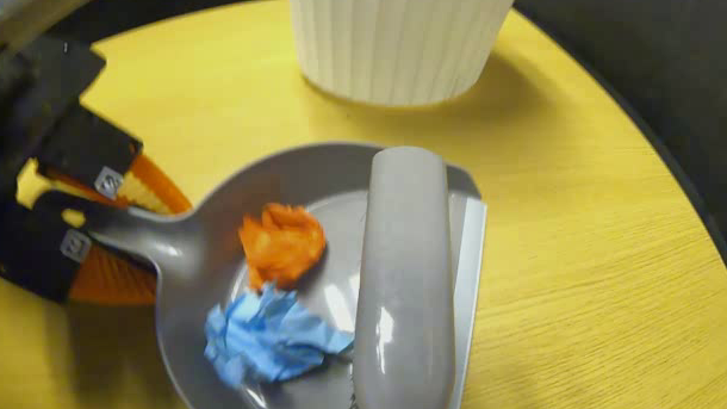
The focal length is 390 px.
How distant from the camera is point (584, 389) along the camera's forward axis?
0.22m

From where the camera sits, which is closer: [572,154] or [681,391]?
[681,391]

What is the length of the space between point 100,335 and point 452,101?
1.370ft

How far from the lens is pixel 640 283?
0.28m

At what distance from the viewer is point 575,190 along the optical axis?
0.34m

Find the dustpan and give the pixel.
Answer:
(237, 404)

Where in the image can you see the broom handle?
[404,307]

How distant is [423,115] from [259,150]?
0.544 feet

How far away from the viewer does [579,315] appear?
263mm

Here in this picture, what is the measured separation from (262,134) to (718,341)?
518mm

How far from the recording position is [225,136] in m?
0.37

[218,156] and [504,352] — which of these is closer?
[504,352]

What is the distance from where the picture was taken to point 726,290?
0.892 feet

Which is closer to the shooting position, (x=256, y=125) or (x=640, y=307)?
(x=640, y=307)

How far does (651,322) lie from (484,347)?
0.548 ft

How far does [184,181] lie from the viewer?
0.34 m

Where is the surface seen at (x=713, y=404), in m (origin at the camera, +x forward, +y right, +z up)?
(0.196, 0.325, -0.193)

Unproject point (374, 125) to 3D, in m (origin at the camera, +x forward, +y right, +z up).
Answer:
(0.377, 0.010, 0.089)

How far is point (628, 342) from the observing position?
0.24 metres

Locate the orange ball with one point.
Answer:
(281, 243)
